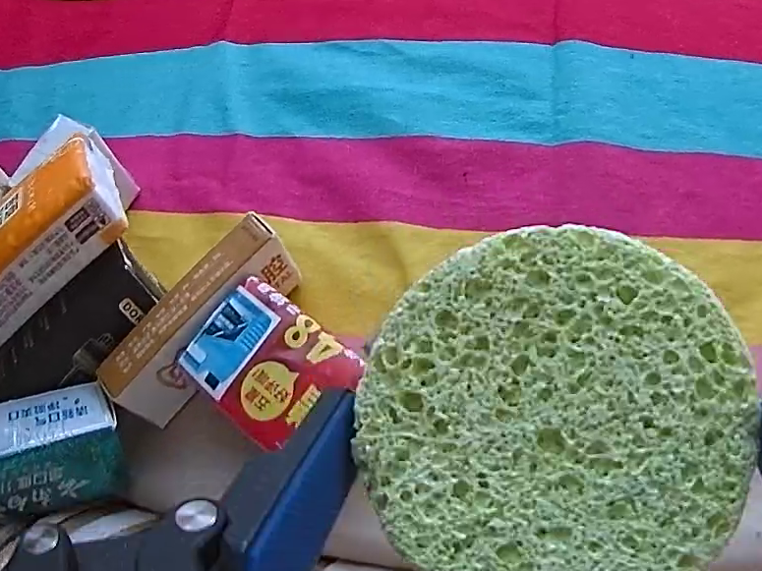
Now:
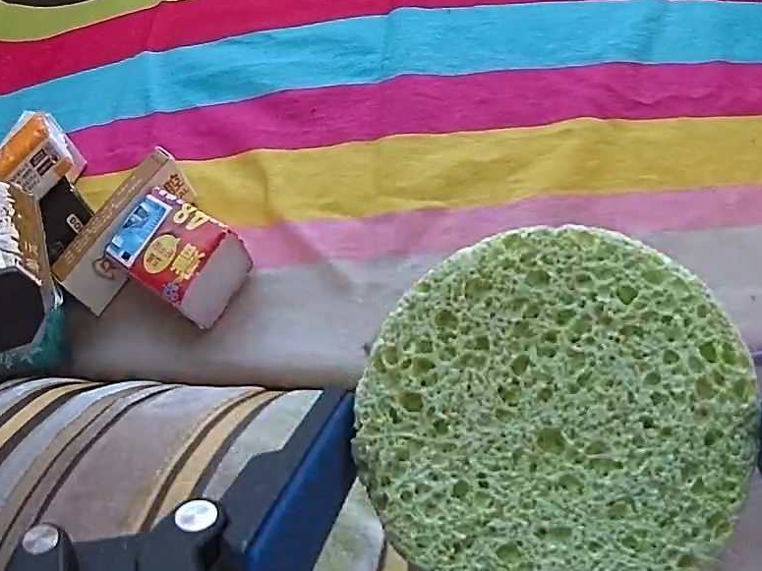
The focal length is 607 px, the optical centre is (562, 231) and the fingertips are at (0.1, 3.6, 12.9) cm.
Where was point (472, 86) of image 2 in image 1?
[674, 172]
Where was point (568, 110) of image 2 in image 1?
out of view
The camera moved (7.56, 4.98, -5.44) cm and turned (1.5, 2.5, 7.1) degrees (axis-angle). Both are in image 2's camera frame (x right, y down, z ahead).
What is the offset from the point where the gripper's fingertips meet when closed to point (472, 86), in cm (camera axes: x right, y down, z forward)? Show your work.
Match in image 1: (674, 172)
Lens distortion: small
Without the rotation = (674, 172) rotated by (-1.5, -2.5, -7.1) degrees = (640, 177)
Disparity in x = 640 - 472 = 168 px
Pixels from centre = 640 - 562 = 78 px
Depth = (focal length * move right - pixels from centre * move ahead) / disparity = (607 * 7.56 - 78 * (-5.44)) / 168 = (4588.92 - (-424.32)) / 168 = 5013.24 / 168 = 29.8 cm
Right of the camera ≈ -4.5 cm
Down from the camera ≈ -7.3 cm
From the fingertips = (right, down, depth) - fingertips = (-4.5, -7.3, 29.8) - (0.1, 3.6, 12.9) = (-4.6, -10.9, 16.9) cm
Between the fingers? no
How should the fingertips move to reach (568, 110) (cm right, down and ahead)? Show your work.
Match in image 1: out of view, so can't triangulate
Estimated depth ≈ 28.4 cm
Right of the camera = (x - centre x) * depth / focal length = (568 - 562) * 28.4 / 607 = 0.3 cm
Down from the camera = (y - centre y) * depth / focal length = (110 - 231) * 28.4 / 607 = -5.7 cm
From the fingertips = (right, down, depth) - fingertips = (0.3, -5.7, 28.4) - (0.1, 3.6, 12.9) = (0.2, -9.3, 15.5) cm
Between the fingers? no
